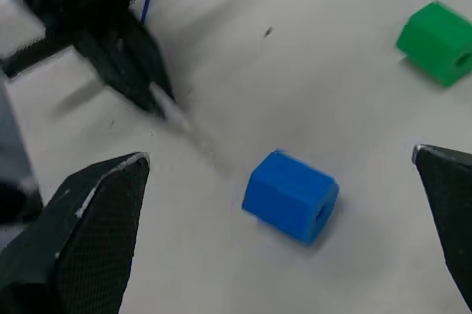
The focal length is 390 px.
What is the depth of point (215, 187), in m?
0.194
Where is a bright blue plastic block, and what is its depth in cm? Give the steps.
Location: (290, 195)
Endpoints: (274, 226), (306, 165)
Apparent span = sqrt((306 - 274)^2 + (226 - 165)^2) = 69 px
True span ≈ 2.8 cm
Depth = focal length * true span / apparent span = 390 * 2.8 / 69 = 15.8 cm
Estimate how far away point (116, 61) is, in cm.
20.5
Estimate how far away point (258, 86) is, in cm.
22.4
